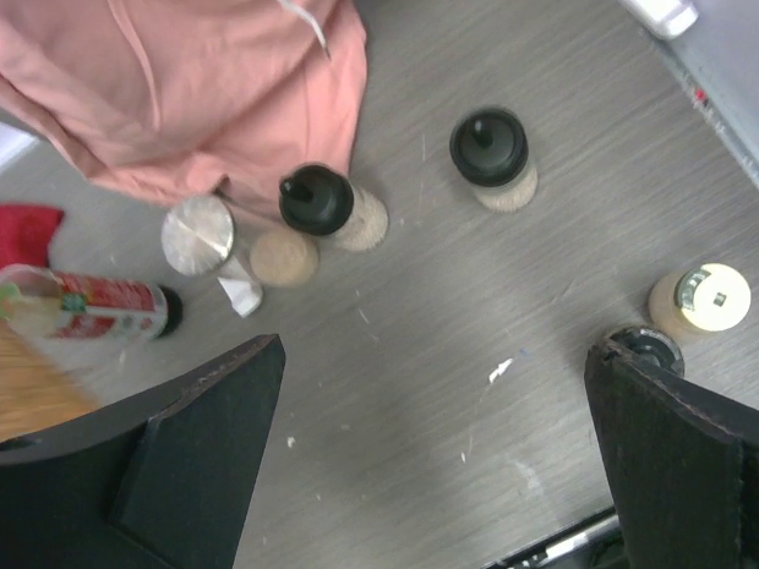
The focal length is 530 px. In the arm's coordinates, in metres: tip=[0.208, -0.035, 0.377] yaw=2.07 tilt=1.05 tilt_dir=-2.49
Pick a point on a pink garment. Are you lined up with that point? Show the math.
Pink garment: pixel (173, 78)
Where the gripper would land if it went straight down: (539, 359)
Error right in the image ~ -0.286 m
Error up in the image ~ 0.238 m
Image right, in the arm's axes = (cos(yaw), sin(yaw)) = (cos(2.07), sin(2.07)) = (-0.479, 0.878)
Image up, in the arm's axes = (-sin(yaw), cos(yaw)) = (-0.878, -0.479)
Move = error right * image right + error up * image up = -0.286 * (-0.479, 0.878) + 0.238 * (-0.878, -0.479) = (-0.072, -0.365) m
Target = tip + move = (0.208, -0.035) + (-0.072, -0.365) = (0.136, -0.400) m
Distance to move = sqrt((-0.072)**2 + (-0.365)**2) = 0.372 m
Lined up (within 0.02 m)? 0.372 >= 0.02, so no
